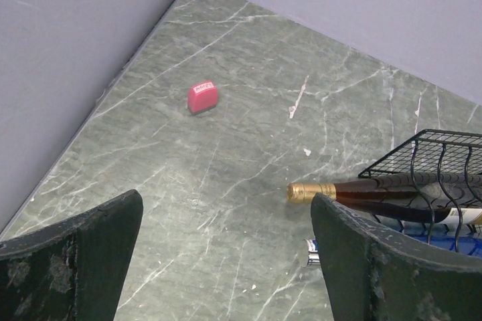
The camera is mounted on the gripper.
Along the tool axis, the small pink block at pixel (201, 98) sits beyond the tool tip by twenty-six centimetres.
Moving straight along its axis, the tool tip reaches the level of the bottle at pixel (383, 195) after thirteen centimetres.
Measured against the claw, the bottle at pixel (383, 195) lies right.
The arm's lateral step to align the jaws with the small pink block at pixel (201, 98) is five centimetres to the left.
